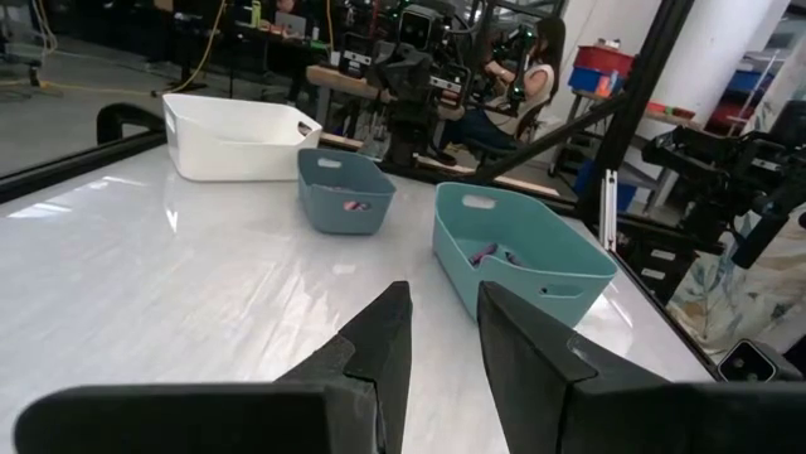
What is the distance between the camera and the wide black crossbar at 189,423, in cm? No need to be exact.
4

Tell me which way, left or right, the TCP should go for the wide black crossbar at 189,423.
left

